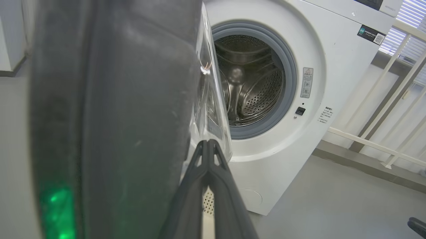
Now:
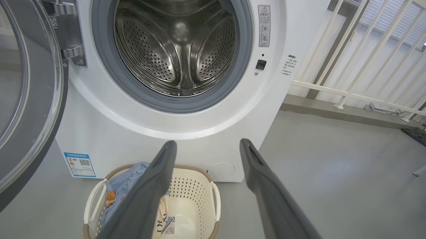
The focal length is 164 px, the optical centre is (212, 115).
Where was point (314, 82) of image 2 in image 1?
[359, 134]
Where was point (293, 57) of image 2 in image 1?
[330, 109]
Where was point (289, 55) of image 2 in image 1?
[326, 107]
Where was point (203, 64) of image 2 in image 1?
[249, 102]
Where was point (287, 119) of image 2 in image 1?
[325, 167]
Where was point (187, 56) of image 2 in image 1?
[237, 94]
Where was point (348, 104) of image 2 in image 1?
[398, 165]
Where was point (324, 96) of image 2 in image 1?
[370, 152]
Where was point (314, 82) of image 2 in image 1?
[359, 135]
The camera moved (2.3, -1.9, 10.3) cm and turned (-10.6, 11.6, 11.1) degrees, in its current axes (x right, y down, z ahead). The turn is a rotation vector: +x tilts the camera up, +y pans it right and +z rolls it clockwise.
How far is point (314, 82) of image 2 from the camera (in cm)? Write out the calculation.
In image 1: (359, 135)
Lens distortion: too large to triangulate
Depth ≈ 138.6 cm
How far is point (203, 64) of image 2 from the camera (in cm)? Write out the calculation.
In image 1: (249, 102)
Lens distortion: small
Without the rotation = (249, 102) rotated by (10.6, -11.6, -11.1) degrees = (210, 68)
Parallax in x = 210 − 203 = 7 px, too small to triangulate
Depth ≈ 67.3 cm
